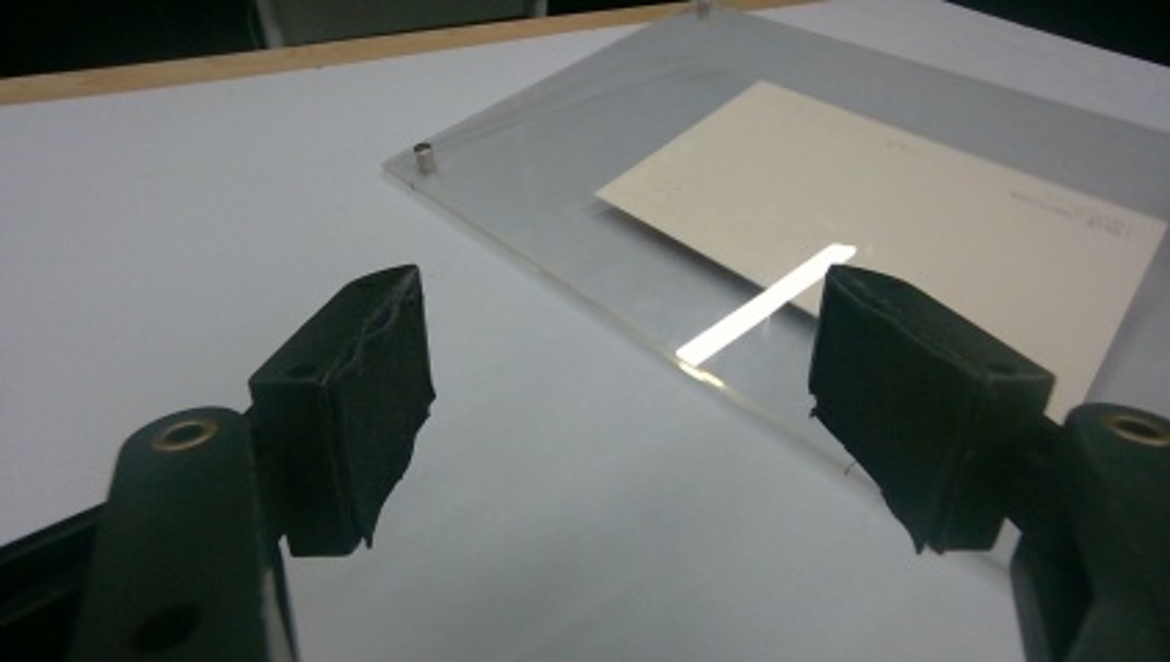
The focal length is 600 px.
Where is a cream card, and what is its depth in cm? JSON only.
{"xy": [790, 177], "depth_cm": 29.9}
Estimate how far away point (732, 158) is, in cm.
30.9
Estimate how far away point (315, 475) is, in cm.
7.4
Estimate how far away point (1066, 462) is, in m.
0.066
